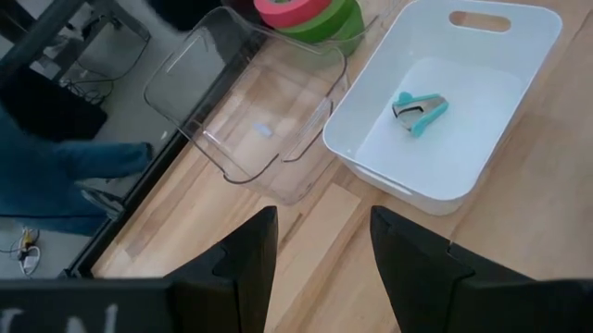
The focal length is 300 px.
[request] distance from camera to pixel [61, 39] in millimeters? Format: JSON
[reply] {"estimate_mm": 2272}
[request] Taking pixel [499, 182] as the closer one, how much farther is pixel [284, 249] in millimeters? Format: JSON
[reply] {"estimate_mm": 59}
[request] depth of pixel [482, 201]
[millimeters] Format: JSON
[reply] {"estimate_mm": 286}
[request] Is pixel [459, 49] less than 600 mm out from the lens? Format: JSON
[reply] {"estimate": true}
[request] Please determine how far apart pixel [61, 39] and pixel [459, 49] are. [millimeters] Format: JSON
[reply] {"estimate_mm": 2914}
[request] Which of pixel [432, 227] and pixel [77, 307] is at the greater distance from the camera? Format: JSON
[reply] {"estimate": "pixel [432, 227]"}
